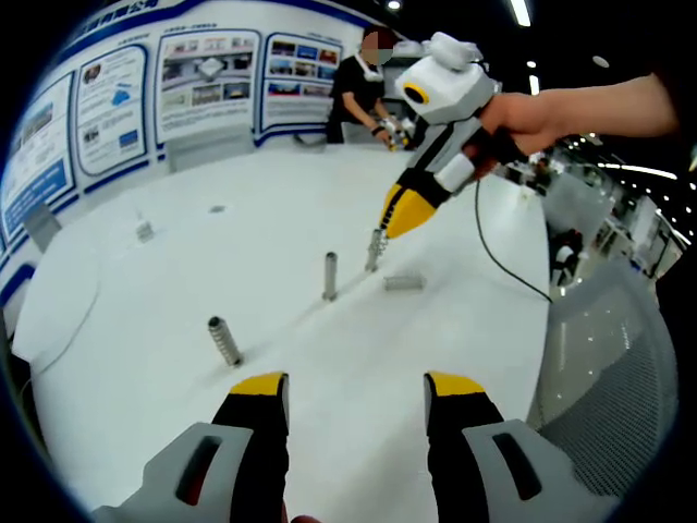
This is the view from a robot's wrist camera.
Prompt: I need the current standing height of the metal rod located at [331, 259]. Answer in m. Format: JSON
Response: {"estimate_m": 0.056}

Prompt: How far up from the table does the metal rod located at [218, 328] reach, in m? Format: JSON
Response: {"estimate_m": 0.056}

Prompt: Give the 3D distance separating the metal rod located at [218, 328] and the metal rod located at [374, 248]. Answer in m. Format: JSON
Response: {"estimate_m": 0.200}

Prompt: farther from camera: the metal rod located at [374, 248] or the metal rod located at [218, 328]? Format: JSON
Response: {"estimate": "metal rod located at [374, 248]"}

